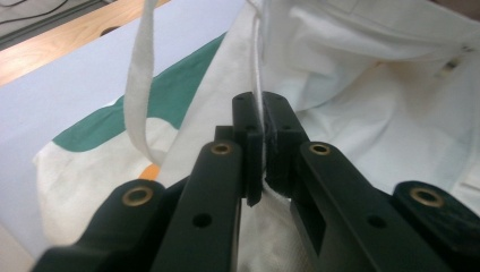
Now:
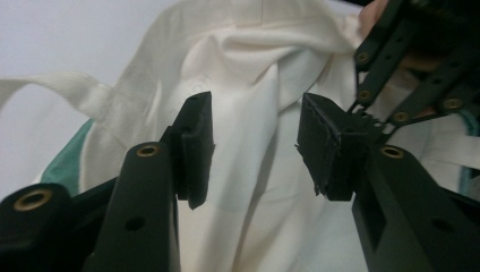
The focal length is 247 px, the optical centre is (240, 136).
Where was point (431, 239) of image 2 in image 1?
on the gripper
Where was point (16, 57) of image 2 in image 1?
[176, 53]
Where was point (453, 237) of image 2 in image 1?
on the gripper
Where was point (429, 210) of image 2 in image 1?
on the gripper
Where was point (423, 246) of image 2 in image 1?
on the gripper
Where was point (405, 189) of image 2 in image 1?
on the gripper
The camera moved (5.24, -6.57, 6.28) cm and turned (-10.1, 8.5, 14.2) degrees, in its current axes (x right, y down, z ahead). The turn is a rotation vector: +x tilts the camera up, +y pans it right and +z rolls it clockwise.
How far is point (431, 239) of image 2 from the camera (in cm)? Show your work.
Same point in image 1: it moves with the camera, so can't triangulate
Estimated depth ≈ 4.4 cm
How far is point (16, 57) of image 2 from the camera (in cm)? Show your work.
Same point in image 1: (176, 53)
Lens distortion: small
Corrected for the turn = (176, 53) rotated by (10.1, -8.5, -14.2) degrees = (101, 21)
Parallax in x = 101 - 16 = 85 px
Pixels from centre = 101 - 240 = -139 px
Depth = (focal length · move right - pixels from centre · move ahead) / parallax = (247 · 5.24 - (-139) · 6.28) / 85 = (1294.28 - (-872.92)) / 85 = 2167.2 / 85 = 25.5 cm
